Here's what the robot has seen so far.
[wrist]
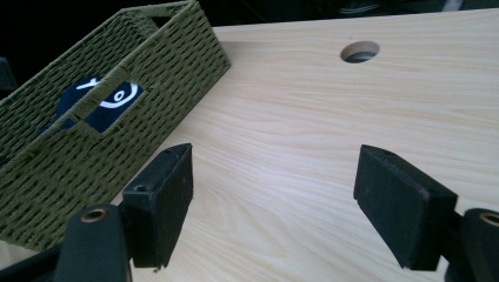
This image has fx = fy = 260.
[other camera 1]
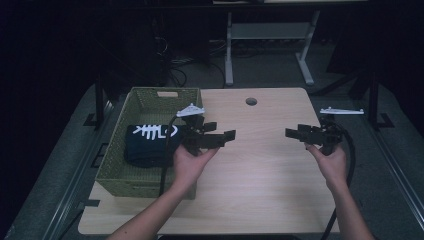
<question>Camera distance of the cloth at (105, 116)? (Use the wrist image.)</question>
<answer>41.1 cm</answer>
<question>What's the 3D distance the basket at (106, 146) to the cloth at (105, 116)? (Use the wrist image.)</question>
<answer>10.4 cm</answer>
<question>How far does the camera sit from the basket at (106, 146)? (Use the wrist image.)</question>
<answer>33.0 cm</answer>
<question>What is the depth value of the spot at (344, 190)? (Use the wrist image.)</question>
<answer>23.6 cm</answer>
